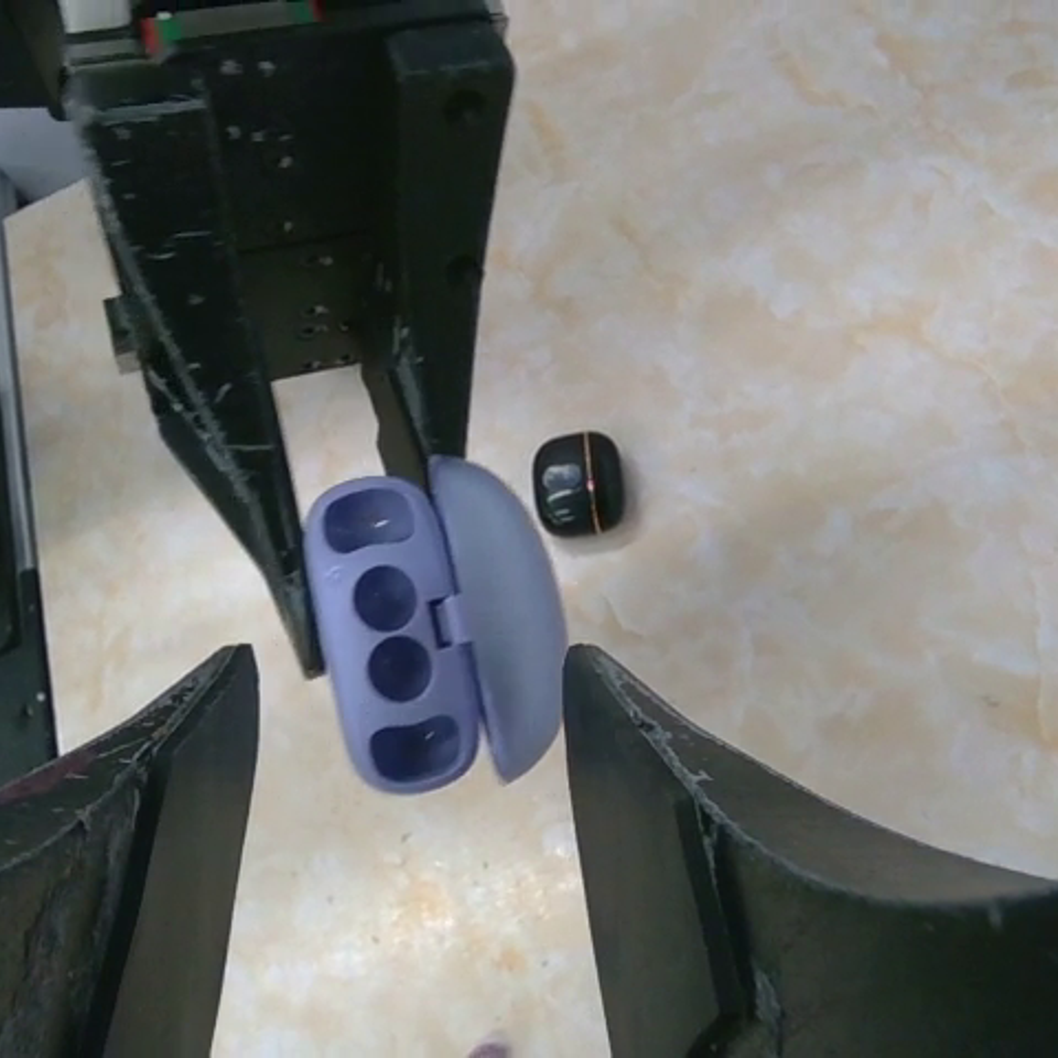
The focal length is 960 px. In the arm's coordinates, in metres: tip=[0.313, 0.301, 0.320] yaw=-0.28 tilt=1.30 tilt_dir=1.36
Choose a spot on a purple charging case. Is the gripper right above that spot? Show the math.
Purple charging case: at (433, 585)
Going straight down, the gripper lands at: (466, 723)
Error right in the image ~ -0.004 m
Error up in the image ~ 0.026 m
Image right, in the arm's axes = (cos(yaw), sin(yaw)) = (cos(-0.28), sin(-0.28)) = (0.961, -0.276)
Image up, in the arm's axes = (-sin(yaw), cos(yaw)) = (0.276, 0.961)
Move = error right * image right + error up * image up = -0.004 * (0.961, -0.276) + 0.026 * (0.276, 0.961) = (0.003, 0.026) m
New position = tip + move = (0.313, 0.301) + (0.003, 0.026) = (0.316, 0.327) m
Length of the move = sqrt(0.003**2 + 0.026**2) = 0.026 m
Lined up (within 0.02 m)? 0.026 >= 0.02, so no
